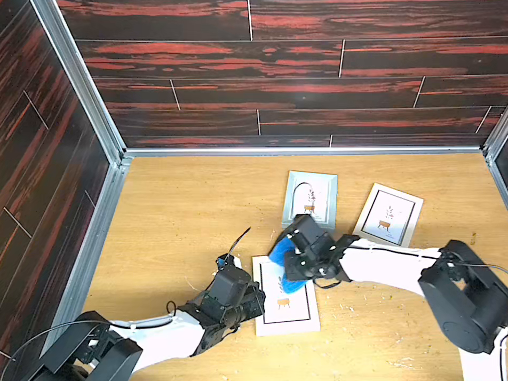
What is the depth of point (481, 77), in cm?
105.5
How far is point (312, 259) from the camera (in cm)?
77.4
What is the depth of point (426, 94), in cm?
109.6
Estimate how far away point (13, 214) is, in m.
0.802
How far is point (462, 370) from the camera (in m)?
0.610
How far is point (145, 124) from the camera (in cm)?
118.8
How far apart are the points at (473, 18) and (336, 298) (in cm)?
73.3
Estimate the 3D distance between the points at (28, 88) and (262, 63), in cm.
52.9
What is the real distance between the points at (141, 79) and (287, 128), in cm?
43.0
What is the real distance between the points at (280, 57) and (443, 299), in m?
0.708
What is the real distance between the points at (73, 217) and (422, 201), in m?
0.947
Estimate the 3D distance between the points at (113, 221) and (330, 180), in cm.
61.8
